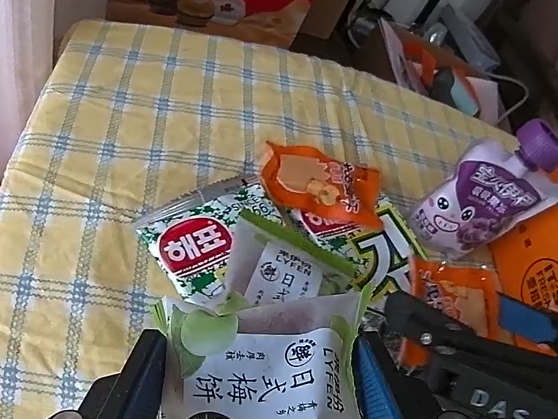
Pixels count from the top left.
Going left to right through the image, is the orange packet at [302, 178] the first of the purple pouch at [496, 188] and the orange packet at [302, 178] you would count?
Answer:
yes
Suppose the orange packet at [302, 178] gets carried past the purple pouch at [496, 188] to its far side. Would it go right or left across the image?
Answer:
right
